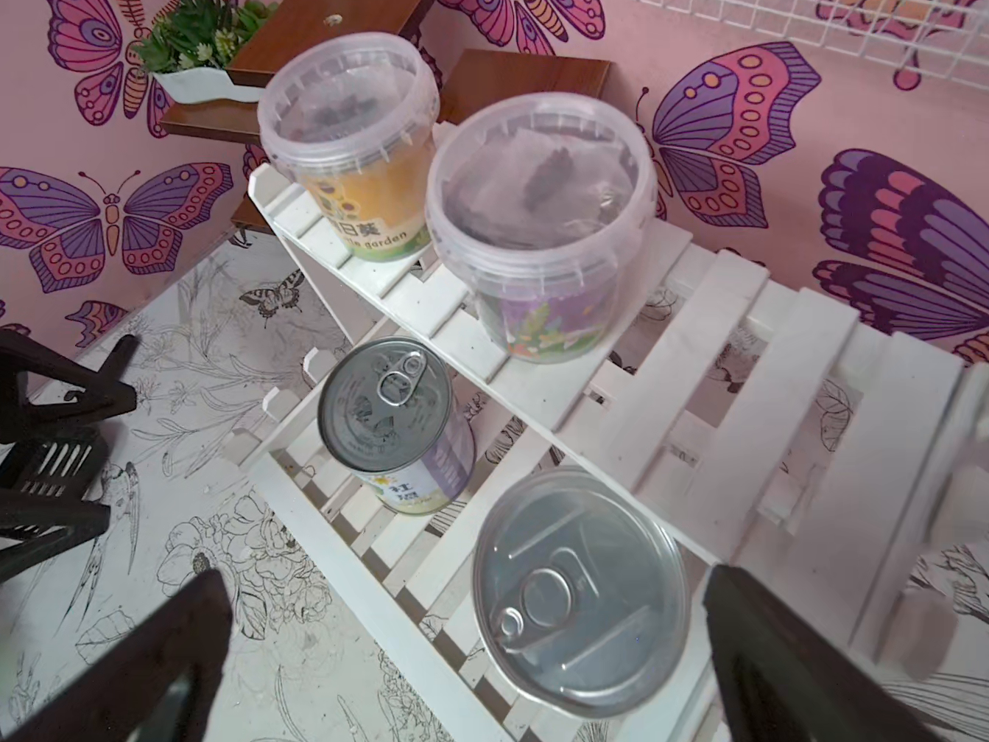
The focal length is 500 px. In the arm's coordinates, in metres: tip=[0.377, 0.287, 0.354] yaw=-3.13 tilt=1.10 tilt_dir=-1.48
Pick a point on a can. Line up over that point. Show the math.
Can: at (395, 430)
Spot straight below the gripper: (515, 647)
Offset right in the image ~ -0.061 m
Offset up in the image ~ 0.093 m
Image right, in the arm's axes = (cos(yaw), sin(yaw)) = (cos(-3.13), sin(-3.13)) = (-1.000, -0.012)
Image up, in the arm's axes = (-sin(yaw), cos(yaw)) = (0.012, -1.000)
Move = offset right * image right + offset up * image up = -0.061 * (-1.000, -0.012) + 0.093 * (0.012, -1.000) = (0.062, -0.092) m
Target = tip + move = (0.377, 0.287) + (0.062, -0.092) = (0.439, 0.195) m
Distance to move = sqrt(0.062**2 + (-0.092)**2) = 0.111 m
Lined up already (within 0.02 m)? 0.111 >= 0.02, so no
